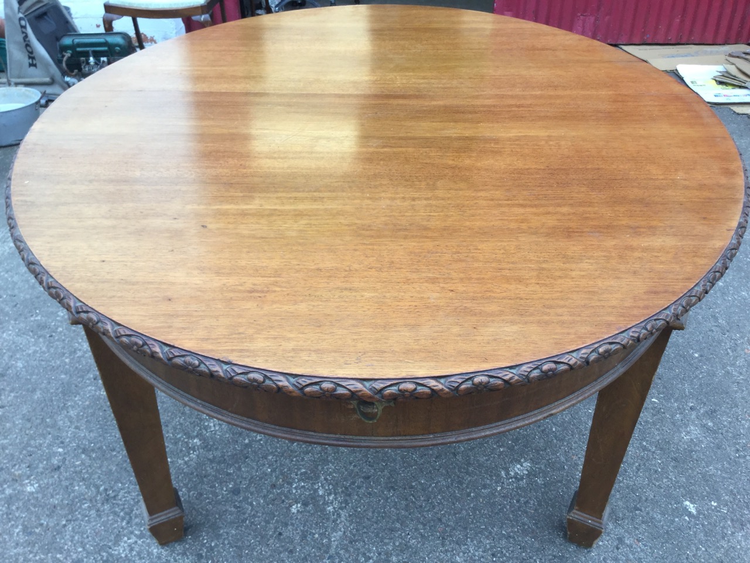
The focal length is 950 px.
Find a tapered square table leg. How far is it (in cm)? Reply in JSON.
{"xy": [141, 439], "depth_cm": 190.9}
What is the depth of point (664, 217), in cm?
166.5
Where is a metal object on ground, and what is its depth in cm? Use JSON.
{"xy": [92, 51], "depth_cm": 393.6}
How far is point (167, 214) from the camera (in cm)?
167.0
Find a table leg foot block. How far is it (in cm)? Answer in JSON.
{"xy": [168, 522], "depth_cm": 203.6}
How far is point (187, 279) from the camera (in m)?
1.540
